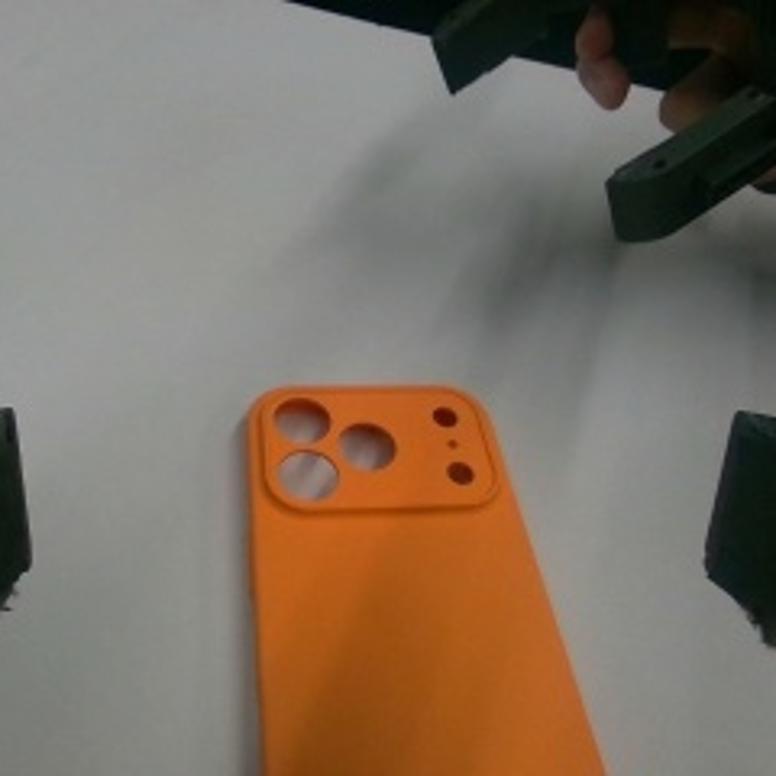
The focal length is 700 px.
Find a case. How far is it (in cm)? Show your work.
Pixel: (396, 583)
Edge pixels: (254, 586), (541, 577)
Size in pixels = sqrt((541 - 254)^2 + (586 - 577)^2) = 287 px
True size ≈ 7.4 cm
Depth = focal length * true size / size in pixels = 700 * 7.4 / 287 = 18.0 cm
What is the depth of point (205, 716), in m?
0.164
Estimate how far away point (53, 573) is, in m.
0.183
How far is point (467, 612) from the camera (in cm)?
17.3
